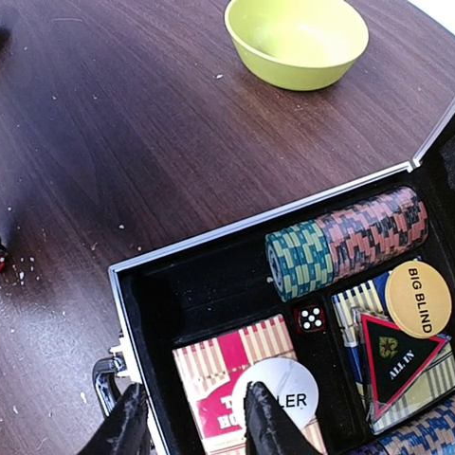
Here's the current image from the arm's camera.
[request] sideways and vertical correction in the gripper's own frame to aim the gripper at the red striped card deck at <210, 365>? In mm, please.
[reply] right 9; down 50
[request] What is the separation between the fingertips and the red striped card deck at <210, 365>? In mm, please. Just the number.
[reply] 77
